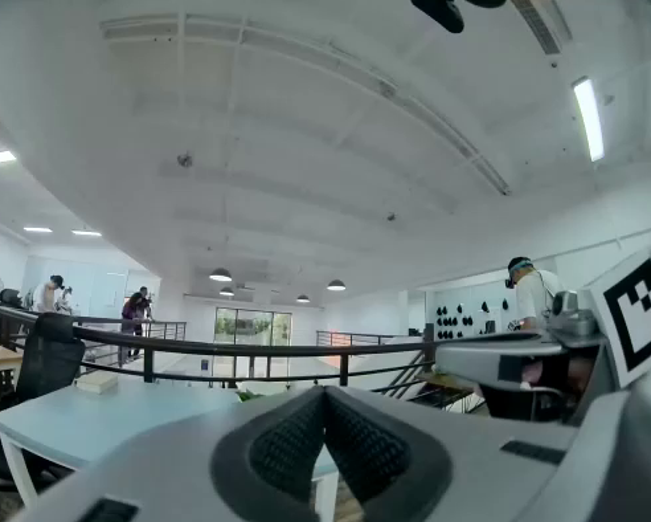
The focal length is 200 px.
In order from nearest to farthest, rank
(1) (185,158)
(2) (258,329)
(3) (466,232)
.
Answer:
(1) (185,158), (3) (466,232), (2) (258,329)

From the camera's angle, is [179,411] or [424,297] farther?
[424,297]

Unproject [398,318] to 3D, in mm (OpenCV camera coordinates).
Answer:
(1973, 1504, 5002)

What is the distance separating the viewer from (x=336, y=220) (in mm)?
4595

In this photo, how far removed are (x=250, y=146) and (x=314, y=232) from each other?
265.1cm

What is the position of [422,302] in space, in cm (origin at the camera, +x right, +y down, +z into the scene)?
(295.7, 120.9, 562.5)

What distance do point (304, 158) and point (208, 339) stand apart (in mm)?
6850

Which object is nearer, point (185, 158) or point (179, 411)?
point (179, 411)

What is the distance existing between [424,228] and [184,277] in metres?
7.607

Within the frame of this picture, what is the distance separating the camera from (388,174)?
324.2 cm

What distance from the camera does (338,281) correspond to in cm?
533.4

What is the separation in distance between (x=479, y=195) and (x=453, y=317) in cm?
343.1

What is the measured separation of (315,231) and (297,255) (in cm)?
142.2

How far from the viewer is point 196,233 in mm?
4858

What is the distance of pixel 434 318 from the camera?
548.9 cm

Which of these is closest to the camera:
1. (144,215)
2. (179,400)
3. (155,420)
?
(155,420)

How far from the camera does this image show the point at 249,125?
2.395m

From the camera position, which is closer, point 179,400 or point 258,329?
point 179,400

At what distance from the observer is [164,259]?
4.249 m

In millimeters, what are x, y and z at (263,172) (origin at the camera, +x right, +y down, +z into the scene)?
(-1055, -1558, 3310)

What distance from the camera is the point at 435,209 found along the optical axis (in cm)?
394.0

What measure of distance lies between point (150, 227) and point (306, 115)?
354.9cm

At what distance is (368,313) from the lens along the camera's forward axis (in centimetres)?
602.3
